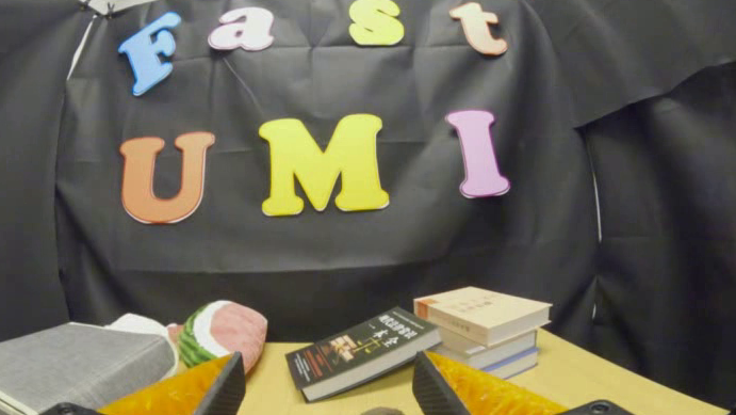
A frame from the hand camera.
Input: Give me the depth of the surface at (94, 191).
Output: 0.874 m
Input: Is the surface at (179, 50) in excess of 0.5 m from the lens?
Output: Yes
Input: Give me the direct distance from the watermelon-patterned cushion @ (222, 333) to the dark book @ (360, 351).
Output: 0.253 m
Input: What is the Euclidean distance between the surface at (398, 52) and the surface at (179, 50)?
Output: 0.780 m
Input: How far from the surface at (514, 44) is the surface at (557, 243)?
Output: 0.824 m
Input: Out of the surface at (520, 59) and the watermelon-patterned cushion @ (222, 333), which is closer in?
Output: The watermelon-patterned cushion @ (222, 333)
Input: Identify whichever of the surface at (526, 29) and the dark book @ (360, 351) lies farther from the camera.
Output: The surface at (526, 29)
